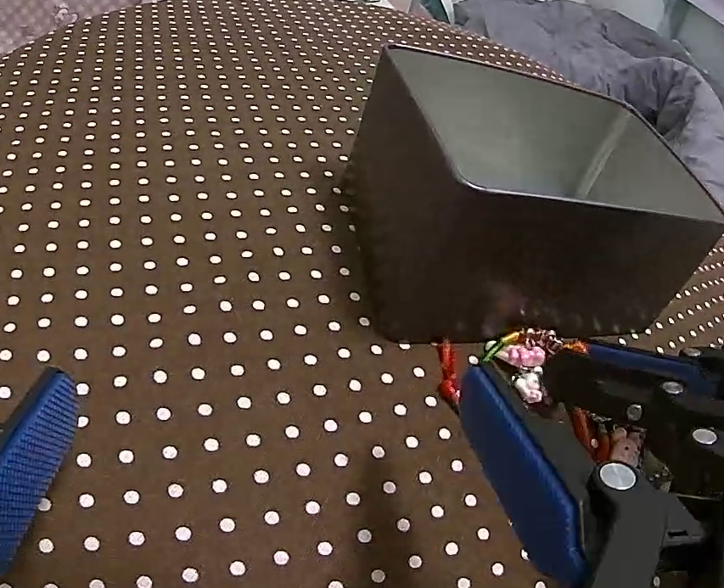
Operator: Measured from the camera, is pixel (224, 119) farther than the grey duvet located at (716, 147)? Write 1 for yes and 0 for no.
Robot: 0
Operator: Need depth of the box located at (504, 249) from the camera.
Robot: 5.9 inches
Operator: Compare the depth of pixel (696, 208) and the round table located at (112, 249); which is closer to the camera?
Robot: the round table located at (112, 249)
